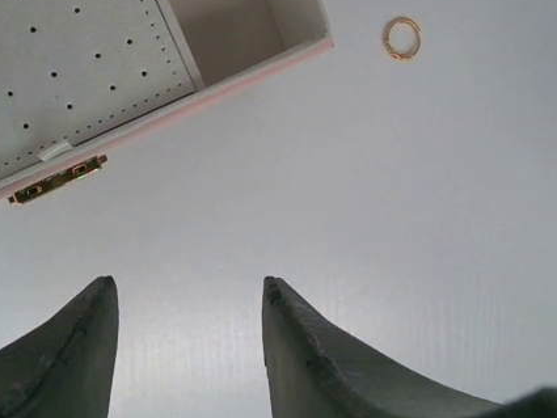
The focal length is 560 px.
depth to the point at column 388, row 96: 31 centimeters
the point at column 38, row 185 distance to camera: 19 centimeters
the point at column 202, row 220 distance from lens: 29 centimeters
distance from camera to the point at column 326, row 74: 30 centimeters
